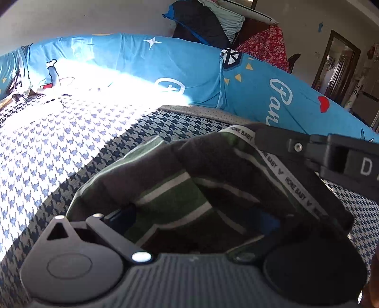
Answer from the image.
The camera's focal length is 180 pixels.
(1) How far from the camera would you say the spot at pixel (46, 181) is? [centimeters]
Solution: 18.9 centimeters.
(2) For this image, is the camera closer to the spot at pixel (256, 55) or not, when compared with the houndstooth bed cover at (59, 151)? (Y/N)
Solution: N.
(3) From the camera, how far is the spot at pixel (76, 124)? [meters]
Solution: 0.287 meters.
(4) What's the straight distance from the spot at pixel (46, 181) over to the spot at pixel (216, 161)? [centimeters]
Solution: 23.8 centimeters.
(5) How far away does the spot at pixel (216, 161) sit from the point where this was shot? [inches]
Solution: 5.8 inches.
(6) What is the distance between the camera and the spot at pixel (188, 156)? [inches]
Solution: 6.0 inches.
